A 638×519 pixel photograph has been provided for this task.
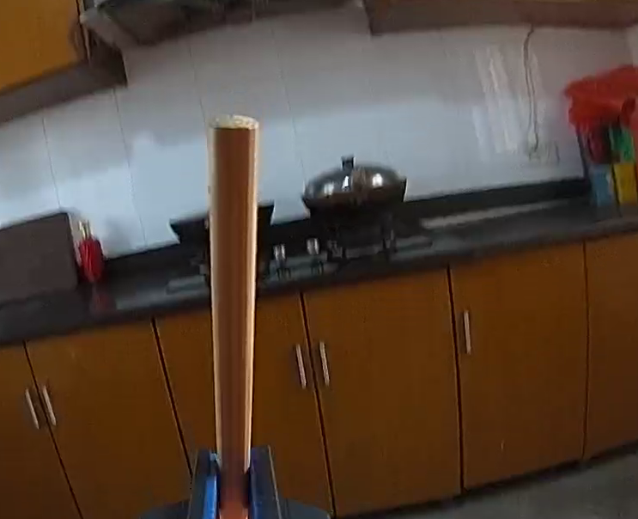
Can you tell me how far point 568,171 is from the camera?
1.90m

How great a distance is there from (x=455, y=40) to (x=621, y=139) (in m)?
0.70

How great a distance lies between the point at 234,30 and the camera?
1774 millimetres

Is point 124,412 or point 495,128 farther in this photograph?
point 495,128

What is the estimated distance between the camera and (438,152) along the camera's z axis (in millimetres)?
1862

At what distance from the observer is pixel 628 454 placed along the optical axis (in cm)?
147.4

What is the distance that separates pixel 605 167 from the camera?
1716mm

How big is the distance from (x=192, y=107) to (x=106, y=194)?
44.1cm

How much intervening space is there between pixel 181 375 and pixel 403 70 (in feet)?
4.24

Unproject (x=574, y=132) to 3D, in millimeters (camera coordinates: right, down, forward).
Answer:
(1013, -518, 1884)

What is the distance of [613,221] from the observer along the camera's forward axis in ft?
4.53

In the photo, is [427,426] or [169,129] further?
[169,129]

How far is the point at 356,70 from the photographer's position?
1815mm

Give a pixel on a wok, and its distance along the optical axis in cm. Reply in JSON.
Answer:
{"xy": [355, 186], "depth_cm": 148.6}

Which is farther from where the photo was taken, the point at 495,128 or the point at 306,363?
the point at 495,128

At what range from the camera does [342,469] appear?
138.6 centimetres

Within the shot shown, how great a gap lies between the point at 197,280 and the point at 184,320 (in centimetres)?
19.2

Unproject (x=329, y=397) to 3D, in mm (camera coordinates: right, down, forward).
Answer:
(31, 356, 1350)
